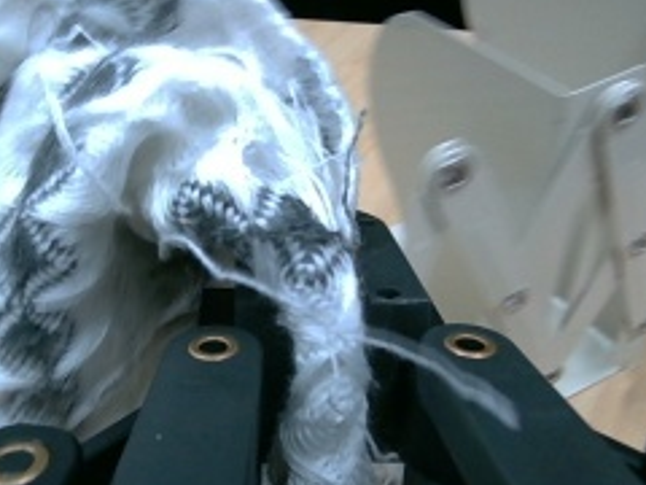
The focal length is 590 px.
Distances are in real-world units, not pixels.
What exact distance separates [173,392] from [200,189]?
2.6 cm

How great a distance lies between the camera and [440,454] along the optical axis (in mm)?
74

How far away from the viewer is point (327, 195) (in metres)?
0.08

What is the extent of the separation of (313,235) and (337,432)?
0.084 feet

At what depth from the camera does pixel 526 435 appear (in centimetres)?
6.1

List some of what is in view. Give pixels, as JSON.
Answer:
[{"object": "cloth", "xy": [103, 249]}, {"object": "plate", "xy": [534, 206]}]

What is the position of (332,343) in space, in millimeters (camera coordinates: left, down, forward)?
(-1, 13, 76)

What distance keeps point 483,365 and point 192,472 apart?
39 mm

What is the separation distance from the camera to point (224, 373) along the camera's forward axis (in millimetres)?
70

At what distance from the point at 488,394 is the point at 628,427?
0.690ft

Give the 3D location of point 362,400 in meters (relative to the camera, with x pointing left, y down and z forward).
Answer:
(-0.005, 0.021, 0.077)

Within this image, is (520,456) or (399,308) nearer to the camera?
(520,456)

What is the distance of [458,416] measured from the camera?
0.217 ft

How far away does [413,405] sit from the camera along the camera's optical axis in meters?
0.08

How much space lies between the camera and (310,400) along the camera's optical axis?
76 mm

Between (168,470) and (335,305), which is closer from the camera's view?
(168,470)

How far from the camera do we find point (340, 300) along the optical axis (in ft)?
0.25
